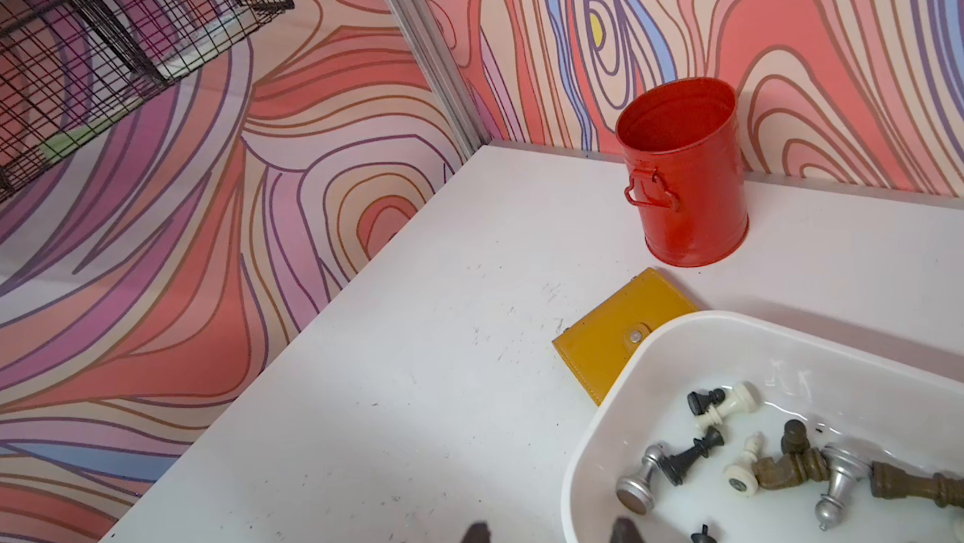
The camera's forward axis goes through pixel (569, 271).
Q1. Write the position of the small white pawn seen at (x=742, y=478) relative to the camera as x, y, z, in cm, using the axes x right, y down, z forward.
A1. (11.4, 11.7, 29.0)

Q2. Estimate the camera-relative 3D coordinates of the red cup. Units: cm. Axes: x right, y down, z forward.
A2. (11.1, -11.9, 43.6)

